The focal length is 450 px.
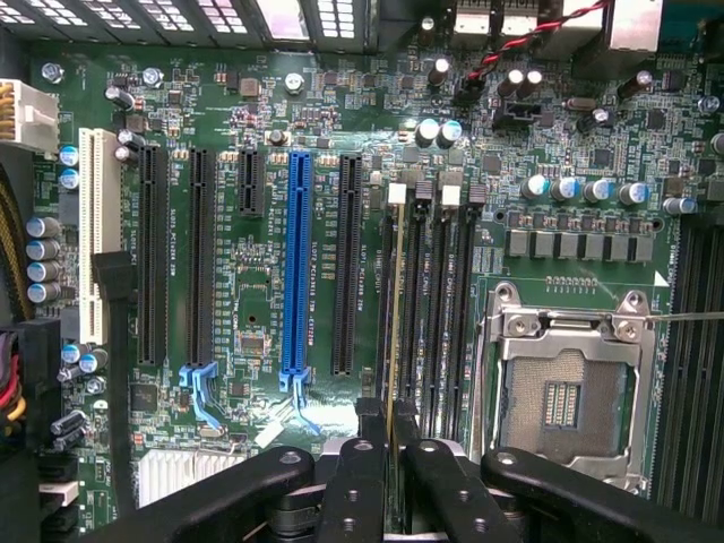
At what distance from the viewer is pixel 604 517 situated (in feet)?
0.267

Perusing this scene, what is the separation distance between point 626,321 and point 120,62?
0.238 m

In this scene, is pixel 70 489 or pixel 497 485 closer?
pixel 497 485

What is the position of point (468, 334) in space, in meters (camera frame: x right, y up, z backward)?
(0.046, -0.025, -0.191)

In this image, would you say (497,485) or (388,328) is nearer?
(497,485)

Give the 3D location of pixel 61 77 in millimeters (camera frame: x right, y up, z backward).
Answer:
(-125, 83, -183)

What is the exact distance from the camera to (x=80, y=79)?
18.4 centimetres

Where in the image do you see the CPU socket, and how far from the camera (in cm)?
(562, 395), 19.1 cm

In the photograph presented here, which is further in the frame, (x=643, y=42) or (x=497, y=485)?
(x=643, y=42)

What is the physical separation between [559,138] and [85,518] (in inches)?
10.60

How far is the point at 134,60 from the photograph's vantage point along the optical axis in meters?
0.183

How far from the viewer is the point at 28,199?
18.5 centimetres

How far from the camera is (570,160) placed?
185 mm

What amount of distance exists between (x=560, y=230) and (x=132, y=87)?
0.189 metres

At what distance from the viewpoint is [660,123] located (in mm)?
183

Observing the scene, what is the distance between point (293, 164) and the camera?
7.01 inches

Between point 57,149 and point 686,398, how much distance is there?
29.0cm

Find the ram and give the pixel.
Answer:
(395,310)

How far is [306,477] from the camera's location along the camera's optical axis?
3.79 inches
